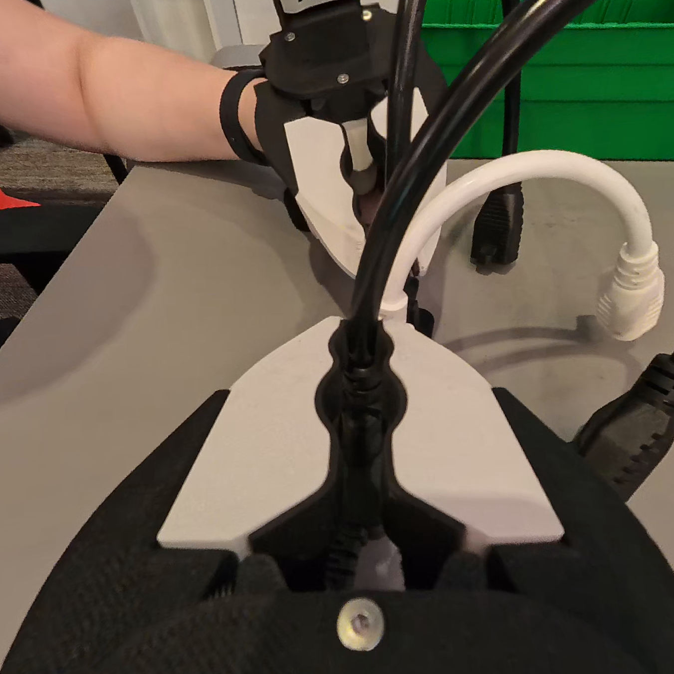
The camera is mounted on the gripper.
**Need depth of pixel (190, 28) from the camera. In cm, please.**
It's 228.8 cm away.

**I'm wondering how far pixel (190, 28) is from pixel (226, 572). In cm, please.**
Looks like 290.9 cm.

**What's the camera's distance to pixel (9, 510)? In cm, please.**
It's 19.6 cm away.

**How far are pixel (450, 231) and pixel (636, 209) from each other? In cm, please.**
About 16.8 cm.

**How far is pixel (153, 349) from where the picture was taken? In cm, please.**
Roughly 25.0 cm.

